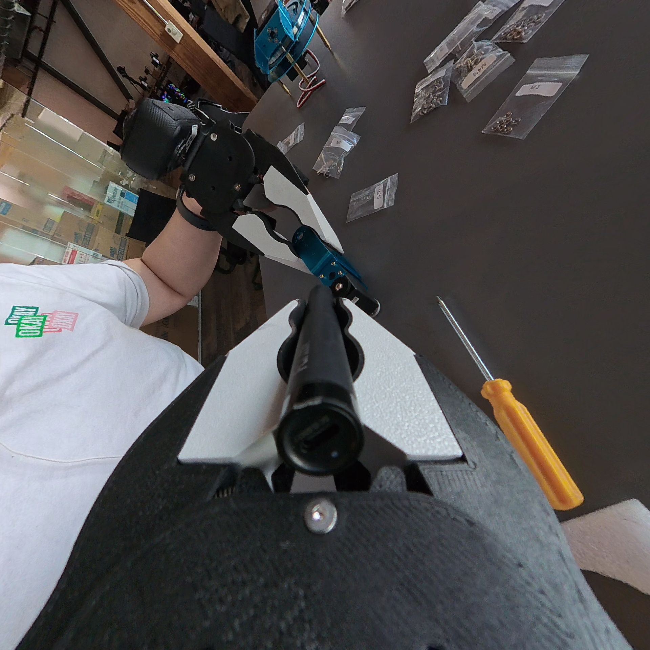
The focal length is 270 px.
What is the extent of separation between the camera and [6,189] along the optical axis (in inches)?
84.90

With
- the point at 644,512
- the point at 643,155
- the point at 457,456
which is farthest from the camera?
the point at 643,155

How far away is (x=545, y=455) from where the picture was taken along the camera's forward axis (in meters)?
0.147

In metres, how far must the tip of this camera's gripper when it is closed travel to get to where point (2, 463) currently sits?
0.253

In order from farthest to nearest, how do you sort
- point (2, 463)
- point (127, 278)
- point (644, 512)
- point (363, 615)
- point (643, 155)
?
1. point (127, 278)
2. point (2, 463)
3. point (643, 155)
4. point (644, 512)
5. point (363, 615)

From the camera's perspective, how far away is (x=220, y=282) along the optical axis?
292.4cm

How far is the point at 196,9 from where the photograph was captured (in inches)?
131.17

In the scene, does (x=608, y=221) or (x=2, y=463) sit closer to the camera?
(x=608, y=221)

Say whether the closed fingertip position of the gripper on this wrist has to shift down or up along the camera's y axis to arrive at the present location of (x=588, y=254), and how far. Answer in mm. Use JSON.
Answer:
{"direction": "up", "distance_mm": 31}

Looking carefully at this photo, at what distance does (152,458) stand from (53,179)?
12.202 feet

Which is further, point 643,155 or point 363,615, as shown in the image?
point 643,155

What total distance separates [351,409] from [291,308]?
0.068m

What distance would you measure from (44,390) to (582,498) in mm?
379

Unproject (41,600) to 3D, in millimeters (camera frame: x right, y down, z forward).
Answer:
(-177, 171, 170)

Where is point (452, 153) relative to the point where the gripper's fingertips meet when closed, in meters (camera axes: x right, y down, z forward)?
(0.121, -0.148, 0.103)

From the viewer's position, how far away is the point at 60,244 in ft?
7.357

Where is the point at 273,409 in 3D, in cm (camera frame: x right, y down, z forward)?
(-1.4, 2.3, 7.5)

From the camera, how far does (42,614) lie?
42mm

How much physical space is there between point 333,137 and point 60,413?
1.387 ft

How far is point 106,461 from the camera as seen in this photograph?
0.229 meters

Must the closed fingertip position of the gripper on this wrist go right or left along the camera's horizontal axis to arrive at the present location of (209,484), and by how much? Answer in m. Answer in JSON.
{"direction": "left", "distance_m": 0.023}

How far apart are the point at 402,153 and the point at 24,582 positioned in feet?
1.503

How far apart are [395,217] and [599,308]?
0.582 feet

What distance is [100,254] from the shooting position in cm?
246.1

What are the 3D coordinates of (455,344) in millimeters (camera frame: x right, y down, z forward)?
(99, 15, 205)

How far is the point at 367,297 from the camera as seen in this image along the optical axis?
23.7 centimetres
